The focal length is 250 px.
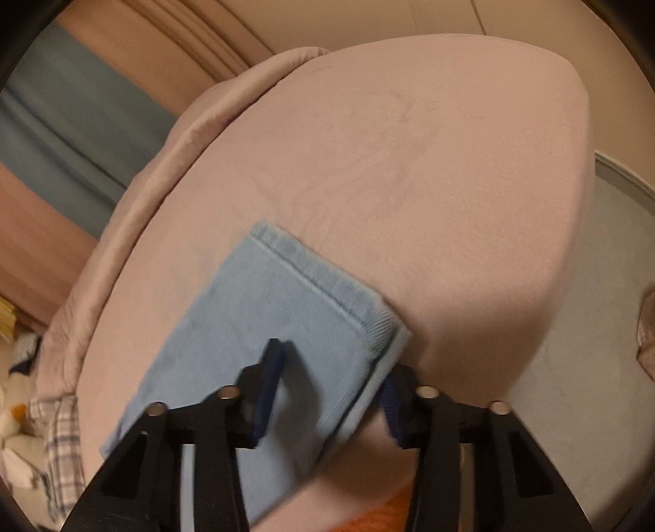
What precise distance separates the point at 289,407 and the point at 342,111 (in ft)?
0.84

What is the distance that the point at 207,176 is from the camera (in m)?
0.35

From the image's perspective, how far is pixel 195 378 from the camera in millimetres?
148

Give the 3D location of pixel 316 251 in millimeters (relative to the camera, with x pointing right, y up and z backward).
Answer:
(-5, 17, -147)

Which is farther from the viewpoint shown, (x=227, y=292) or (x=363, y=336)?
(x=227, y=292)

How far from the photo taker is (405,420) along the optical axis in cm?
6.6

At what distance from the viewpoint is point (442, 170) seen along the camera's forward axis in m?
0.12

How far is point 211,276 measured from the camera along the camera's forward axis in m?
0.20

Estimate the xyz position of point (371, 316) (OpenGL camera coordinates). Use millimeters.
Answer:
(20, -15, -106)

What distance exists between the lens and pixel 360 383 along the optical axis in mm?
97

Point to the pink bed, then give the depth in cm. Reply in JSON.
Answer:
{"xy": [409, 163], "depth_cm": 13.9}

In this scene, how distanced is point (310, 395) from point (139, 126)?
1491 mm

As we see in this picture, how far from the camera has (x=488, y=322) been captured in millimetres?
82

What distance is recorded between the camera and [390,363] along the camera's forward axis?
9.4 cm

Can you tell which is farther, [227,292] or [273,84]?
[273,84]

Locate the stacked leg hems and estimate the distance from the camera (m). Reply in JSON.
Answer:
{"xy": [295, 311], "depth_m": 0.130}

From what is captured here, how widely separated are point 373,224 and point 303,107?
0.25 m

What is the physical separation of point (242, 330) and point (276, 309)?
0.03 m

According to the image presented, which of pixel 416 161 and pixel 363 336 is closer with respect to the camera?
pixel 363 336
